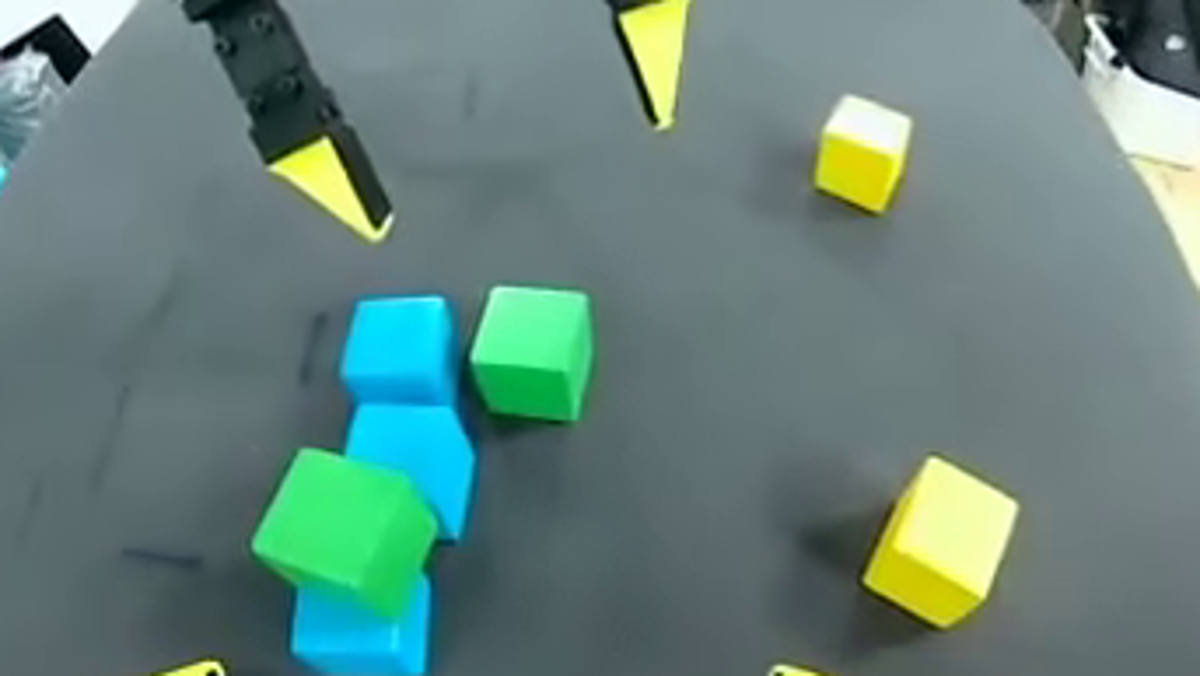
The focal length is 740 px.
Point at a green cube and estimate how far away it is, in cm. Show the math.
Position in the image: (344, 530)
Edges: (275, 500), (425, 558)
Apparent size = √((425 - 275)² + (558 - 500)²) = 161 px
Real size ≈ 3.9 cm
Depth = focal length · real size / apparent size = 740 · 3.9 / 161 = 17.9 cm
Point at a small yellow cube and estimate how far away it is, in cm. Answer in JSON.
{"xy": [865, 138], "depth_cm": 23.6}
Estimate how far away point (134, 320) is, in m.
0.303
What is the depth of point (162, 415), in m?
0.271
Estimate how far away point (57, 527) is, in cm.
25.3
